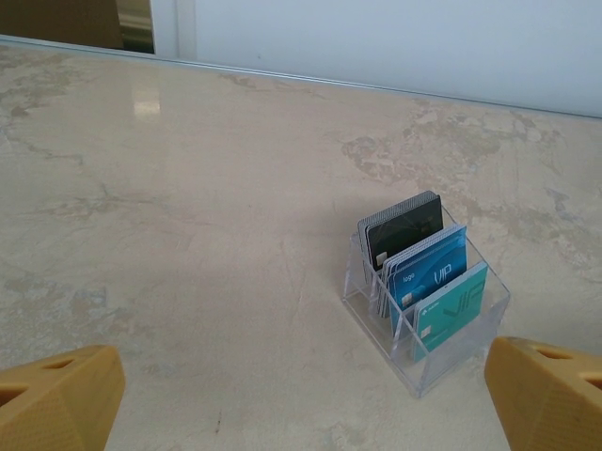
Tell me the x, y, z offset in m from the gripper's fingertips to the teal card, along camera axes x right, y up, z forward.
(0.113, -0.035, 0.187)

